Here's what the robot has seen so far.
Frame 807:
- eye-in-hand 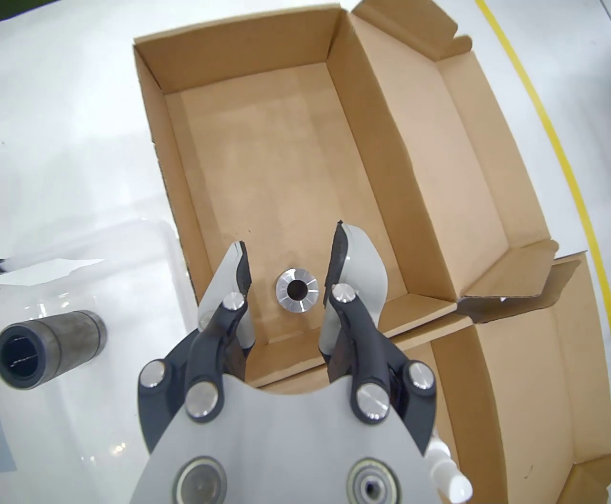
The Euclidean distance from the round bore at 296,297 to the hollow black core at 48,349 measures 19 cm.
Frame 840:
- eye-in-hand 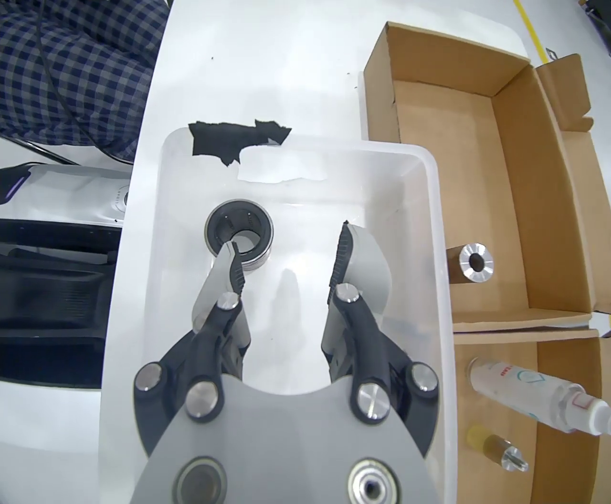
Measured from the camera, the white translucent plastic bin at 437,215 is 16 cm away.
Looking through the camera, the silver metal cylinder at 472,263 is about 21 cm away.
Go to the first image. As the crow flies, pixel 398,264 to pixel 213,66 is 30 cm.
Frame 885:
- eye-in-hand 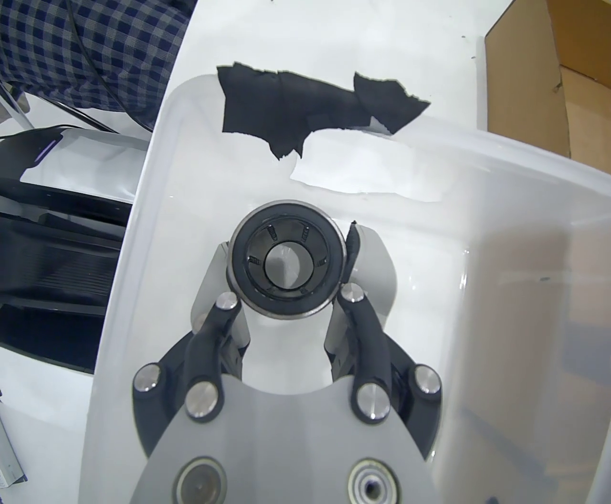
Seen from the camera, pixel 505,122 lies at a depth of 15 cm.
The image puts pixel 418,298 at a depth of 16 cm.
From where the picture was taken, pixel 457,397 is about 15 cm away.
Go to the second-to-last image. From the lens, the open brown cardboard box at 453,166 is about 28 cm away.
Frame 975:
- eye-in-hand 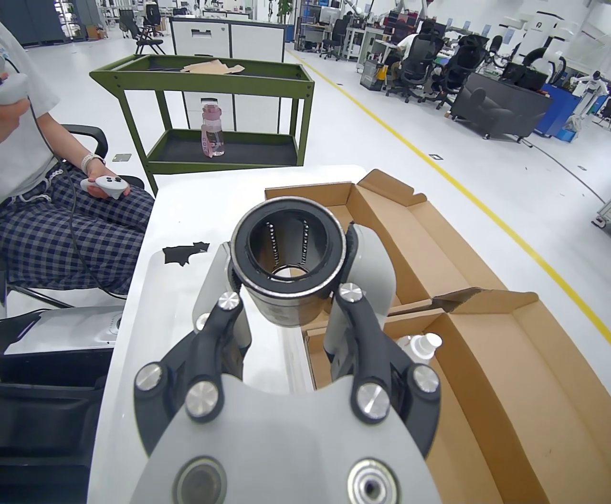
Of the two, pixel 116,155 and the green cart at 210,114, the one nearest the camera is the green cart at 210,114.
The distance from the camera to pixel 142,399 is 6 cm.
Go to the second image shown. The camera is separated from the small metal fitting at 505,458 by 18 cm.
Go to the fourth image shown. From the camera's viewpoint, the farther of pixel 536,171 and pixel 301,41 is pixel 301,41.
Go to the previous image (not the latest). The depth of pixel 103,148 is 41 cm.
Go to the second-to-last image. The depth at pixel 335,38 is 19 cm.
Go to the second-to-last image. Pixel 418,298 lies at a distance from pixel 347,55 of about 20 cm.
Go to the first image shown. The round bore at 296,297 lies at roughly 20 cm from the camera.
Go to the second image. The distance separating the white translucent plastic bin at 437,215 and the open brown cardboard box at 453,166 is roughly 17 cm.
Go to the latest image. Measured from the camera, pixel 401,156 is 205 cm away.
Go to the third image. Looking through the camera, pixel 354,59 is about 18 cm away.
